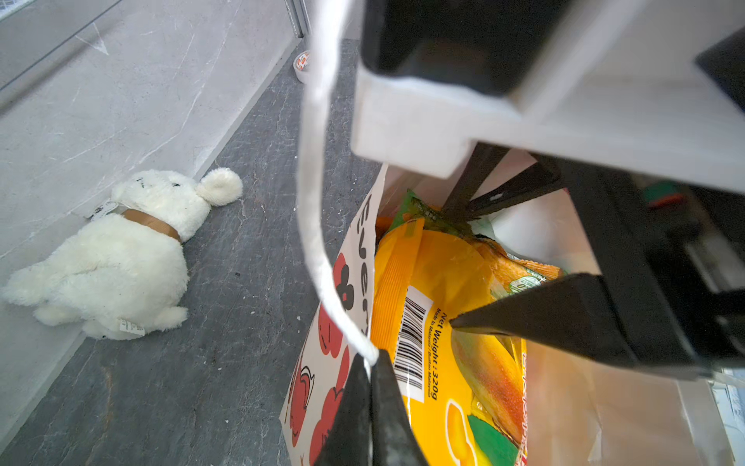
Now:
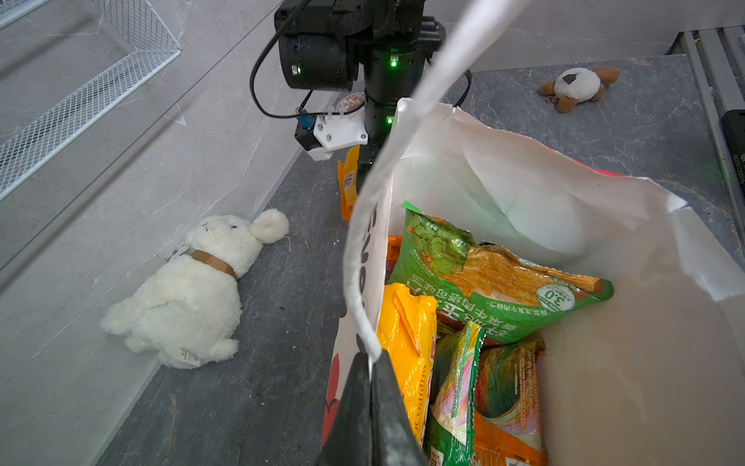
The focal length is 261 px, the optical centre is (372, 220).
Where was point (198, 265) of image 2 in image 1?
[133, 226]
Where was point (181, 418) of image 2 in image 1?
[119, 391]
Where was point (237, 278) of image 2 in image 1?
[182, 242]
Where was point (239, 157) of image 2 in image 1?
[178, 103]
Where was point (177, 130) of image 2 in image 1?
[95, 59]
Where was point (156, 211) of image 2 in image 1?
[70, 159]
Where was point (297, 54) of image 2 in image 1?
moved
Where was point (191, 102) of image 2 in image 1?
[115, 25]
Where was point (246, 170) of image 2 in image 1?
[187, 120]
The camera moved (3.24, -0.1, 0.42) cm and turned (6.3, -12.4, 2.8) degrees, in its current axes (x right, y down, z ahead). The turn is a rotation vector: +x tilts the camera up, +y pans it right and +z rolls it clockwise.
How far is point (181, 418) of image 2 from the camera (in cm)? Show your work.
Match in image 1: (119, 391)
Lens distortion: small, but non-square pixels can throw off triangulation
Estimated depth ≈ 37.4 cm
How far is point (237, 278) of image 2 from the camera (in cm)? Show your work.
Match in image 1: (182, 242)
Lens distortion: small
With the camera's turn undone = (182, 242) rotated by (-6.3, 12.4, -2.8) degrees = (257, 274)
Disparity in x = 257 − 237 = 20 px
Pixels from centre = 257 − 372 = -115 px
Depth = (focal length × move right − pixels from centre × move ahead) / disparity = (261 × 3.24 − (-115) × 0.42) / 20 = (845.64 − (-48.3)) / 20 = 893.94 / 20 = 44.7 cm
